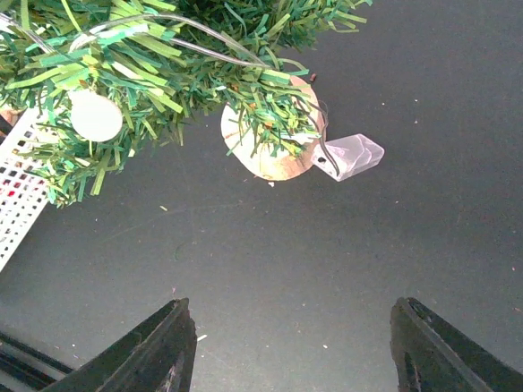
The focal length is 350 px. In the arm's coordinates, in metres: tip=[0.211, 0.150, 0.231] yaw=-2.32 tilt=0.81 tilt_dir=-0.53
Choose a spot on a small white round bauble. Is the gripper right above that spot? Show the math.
Small white round bauble: pixel (96, 117)
Spot straight below the gripper: (349, 317)
Gap right in the image ≈ -0.064 m
Gap up in the image ≈ 0.062 m
Image right, in the arm's axes = (cos(yaw), sin(yaw)) = (cos(-2.32), sin(-2.32)) = (-0.681, -0.732)
Image up, in the arm's axes = (-sin(yaw), cos(yaw)) = (0.732, -0.681)
Move = gap right × image right + gap up × image up = -0.064 × (-0.681, -0.732) + 0.062 × (0.732, -0.681) = (0.089, 0.005) m
New position = tip + move = (0.211, 0.150) + (0.089, 0.005) = (0.300, 0.155) m
Distance to move = √(0.089² + 0.005²) = 0.089 m
Lined up (within 0.02 m)? 0.089 ≥ 0.02, so no
